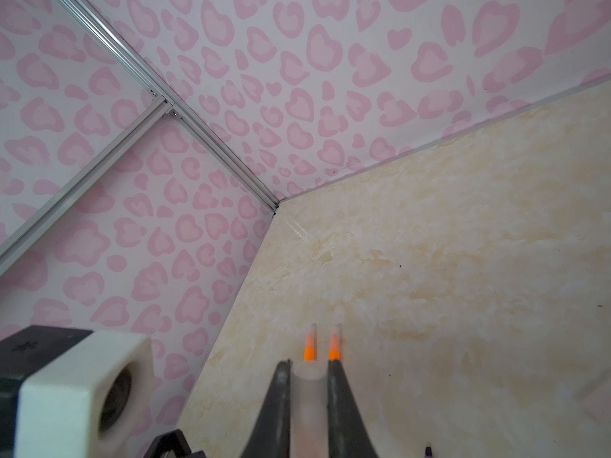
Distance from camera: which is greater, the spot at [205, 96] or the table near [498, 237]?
The spot at [205, 96].
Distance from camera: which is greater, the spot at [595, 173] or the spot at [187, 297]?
The spot at [187, 297].
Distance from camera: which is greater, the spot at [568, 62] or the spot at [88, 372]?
The spot at [568, 62].
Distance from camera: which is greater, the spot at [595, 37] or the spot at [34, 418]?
The spot at [595, 37].
